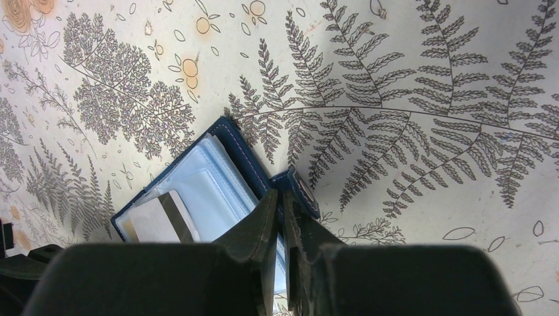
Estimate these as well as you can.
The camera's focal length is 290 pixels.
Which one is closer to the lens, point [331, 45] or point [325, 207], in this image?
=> It's point [331, 45].
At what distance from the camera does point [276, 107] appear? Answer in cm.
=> 14.2 cm from the camera.
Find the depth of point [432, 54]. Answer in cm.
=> I'd estimate 10.6 cm.
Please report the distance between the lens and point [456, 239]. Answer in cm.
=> Roughly 12.1 cm.
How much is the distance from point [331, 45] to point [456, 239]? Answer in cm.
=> It's about 9.9 cm.
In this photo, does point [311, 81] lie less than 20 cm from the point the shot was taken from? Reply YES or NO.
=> YES
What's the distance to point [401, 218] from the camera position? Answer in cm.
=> Approximately 12.9 cm.
